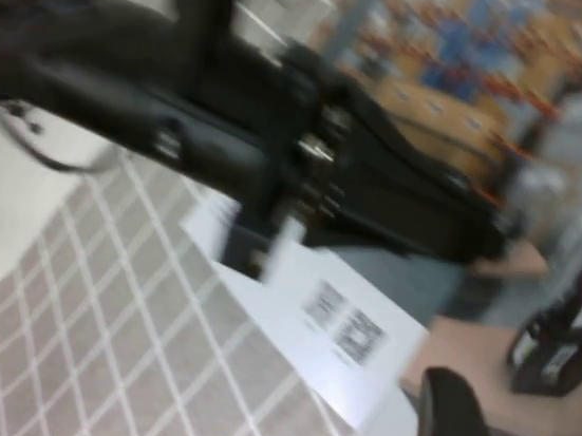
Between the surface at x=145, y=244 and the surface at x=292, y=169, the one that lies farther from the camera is the surface at x=145, y=244.
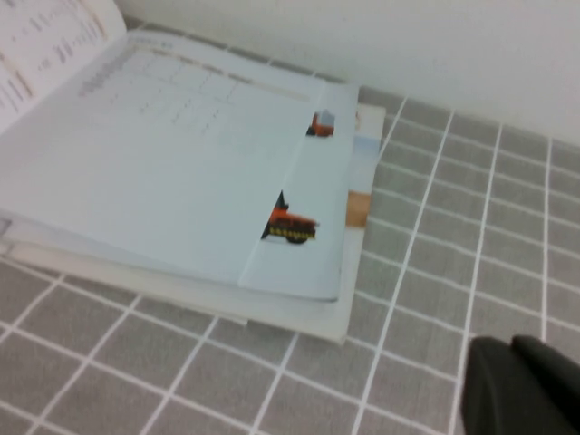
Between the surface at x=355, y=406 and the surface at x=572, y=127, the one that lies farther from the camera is the surface at x=572, y=127.
